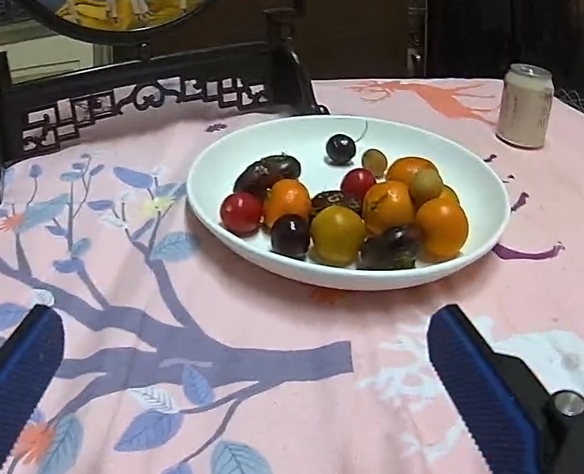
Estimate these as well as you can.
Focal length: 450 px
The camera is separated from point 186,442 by 19.8 centimeters.
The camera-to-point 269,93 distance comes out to 54.9 centimeters.
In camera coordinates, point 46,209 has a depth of 36.1 centimeters.
